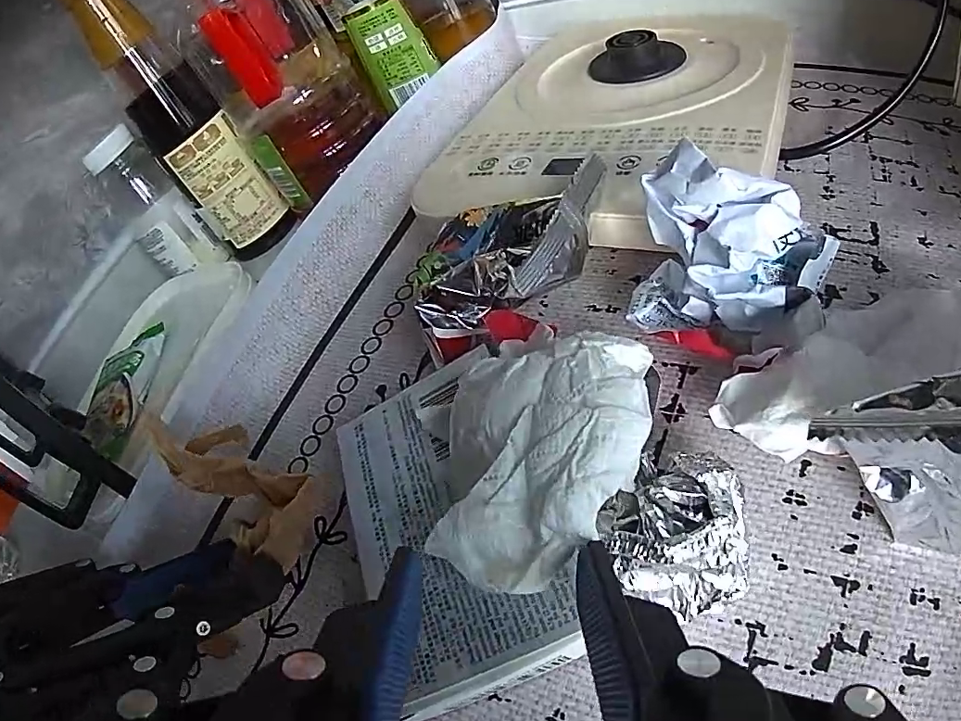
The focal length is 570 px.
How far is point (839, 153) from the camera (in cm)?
21.4
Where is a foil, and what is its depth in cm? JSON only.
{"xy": [673, 536], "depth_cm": 12.3}
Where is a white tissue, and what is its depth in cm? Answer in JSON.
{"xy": [550, 431], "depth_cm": 13.3}
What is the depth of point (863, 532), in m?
0.133
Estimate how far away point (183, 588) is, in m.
0.158
